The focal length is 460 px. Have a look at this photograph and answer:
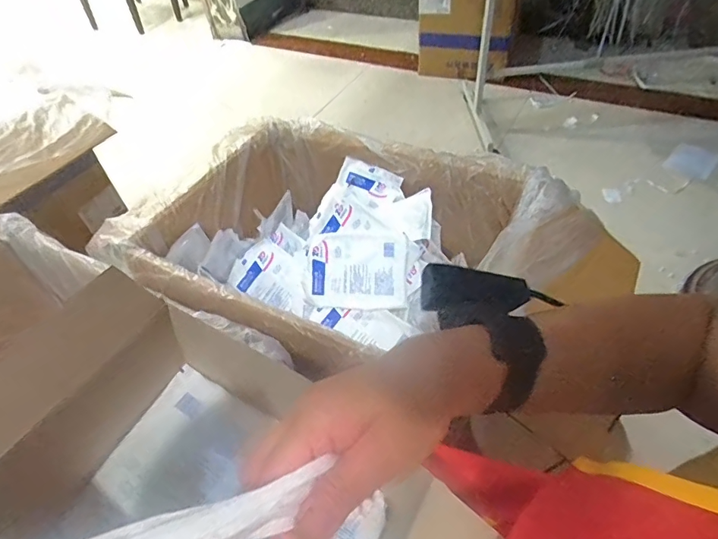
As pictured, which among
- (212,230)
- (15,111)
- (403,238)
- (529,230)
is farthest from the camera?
(15,111)

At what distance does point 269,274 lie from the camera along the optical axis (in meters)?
0.88

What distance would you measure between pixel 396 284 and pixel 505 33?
5.308ft

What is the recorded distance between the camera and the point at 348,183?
929 mm

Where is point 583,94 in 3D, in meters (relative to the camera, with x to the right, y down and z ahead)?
(1.056, -0.824, 2.177)

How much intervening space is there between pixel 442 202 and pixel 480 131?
1120 mm

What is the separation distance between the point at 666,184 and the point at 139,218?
167.9 centimetres

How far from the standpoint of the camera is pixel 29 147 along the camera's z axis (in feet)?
3.37

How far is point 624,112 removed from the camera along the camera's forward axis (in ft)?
6.26

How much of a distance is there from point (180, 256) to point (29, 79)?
899 millimetres

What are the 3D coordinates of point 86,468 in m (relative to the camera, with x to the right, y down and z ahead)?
(-0.253, 0.184, 0.428)

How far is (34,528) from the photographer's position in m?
0.39

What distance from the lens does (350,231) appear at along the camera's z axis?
2.583 feet

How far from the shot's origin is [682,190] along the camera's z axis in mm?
1566

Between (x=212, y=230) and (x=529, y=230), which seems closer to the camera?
(x=529, y=230)

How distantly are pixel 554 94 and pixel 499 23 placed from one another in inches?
17.31

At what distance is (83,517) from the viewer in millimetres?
413

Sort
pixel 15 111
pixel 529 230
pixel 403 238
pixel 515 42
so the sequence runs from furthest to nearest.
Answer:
1. pixel 515 42
2. pixel 15 111
3. pixel 403 238
4. pixel 529 230

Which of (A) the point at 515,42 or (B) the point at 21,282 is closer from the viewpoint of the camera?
(B) the point at 21,282

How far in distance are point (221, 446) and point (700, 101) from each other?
7.985 feet

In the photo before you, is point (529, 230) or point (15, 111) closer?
point (529, 230)

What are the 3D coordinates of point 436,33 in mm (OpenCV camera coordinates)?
(352, -1076, 2111)

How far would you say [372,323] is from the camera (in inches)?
30.27
